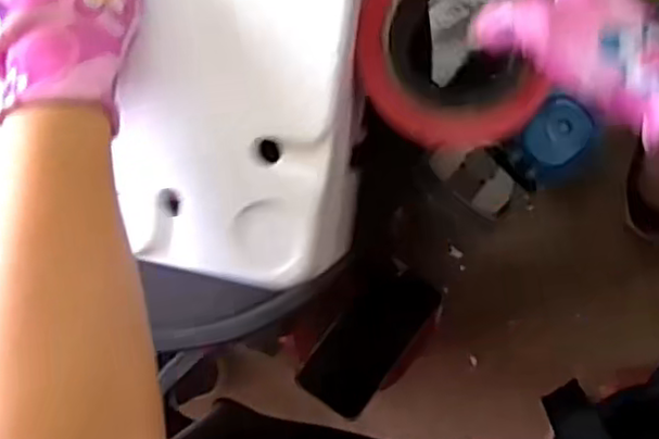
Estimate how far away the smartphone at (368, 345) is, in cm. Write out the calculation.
Edges: (419, 277), (323, 403)
Actual span parallel to the image plane ≈ 16.6 cm
Span in the image = sqrt((419 - 323)^2 + (403 - 277)^2) = 158 px
Focal length ≈ 720 px
Depth = focal length * actual span / span in the image = 720 * 16.6 / 158 = 75.6 cm
